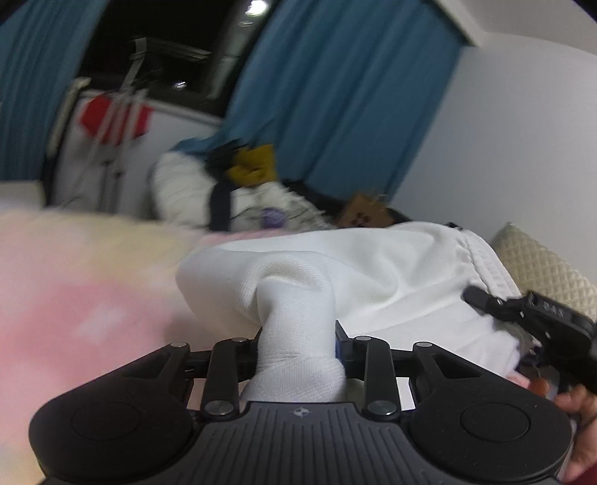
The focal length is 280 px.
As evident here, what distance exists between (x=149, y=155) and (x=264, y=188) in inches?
29.36

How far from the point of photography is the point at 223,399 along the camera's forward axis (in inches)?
2.51

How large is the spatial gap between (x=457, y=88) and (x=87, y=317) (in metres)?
2.474

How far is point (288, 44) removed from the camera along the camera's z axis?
3.921ft

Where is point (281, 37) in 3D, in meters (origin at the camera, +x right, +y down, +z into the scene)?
(-0.140, -1.200, 1.135)

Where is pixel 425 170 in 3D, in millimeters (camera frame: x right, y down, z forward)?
(886, -663, 1869)

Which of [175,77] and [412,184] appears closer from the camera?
[175,77]

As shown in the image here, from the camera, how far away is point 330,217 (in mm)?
1827

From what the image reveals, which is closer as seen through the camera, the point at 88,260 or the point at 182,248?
the point at 88,260

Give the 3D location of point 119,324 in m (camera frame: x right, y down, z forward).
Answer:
(-0.265, 0.091, 0.316)

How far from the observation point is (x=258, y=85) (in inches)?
49.24

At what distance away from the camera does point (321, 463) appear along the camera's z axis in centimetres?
4.4

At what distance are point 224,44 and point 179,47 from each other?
0.274 meters

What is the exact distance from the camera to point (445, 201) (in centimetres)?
171.7

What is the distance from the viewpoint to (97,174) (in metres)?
1.097

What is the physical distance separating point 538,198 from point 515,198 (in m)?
0.166

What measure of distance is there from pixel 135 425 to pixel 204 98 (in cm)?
171.2

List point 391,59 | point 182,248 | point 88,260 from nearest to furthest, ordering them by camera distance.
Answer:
point 88,260
point 182,248
point 391,59

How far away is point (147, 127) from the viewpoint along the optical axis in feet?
3.896

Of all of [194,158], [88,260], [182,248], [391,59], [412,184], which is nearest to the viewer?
[88,260]

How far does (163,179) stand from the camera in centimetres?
98.6

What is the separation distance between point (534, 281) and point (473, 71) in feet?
5.552

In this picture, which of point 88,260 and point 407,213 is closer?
point 88,260
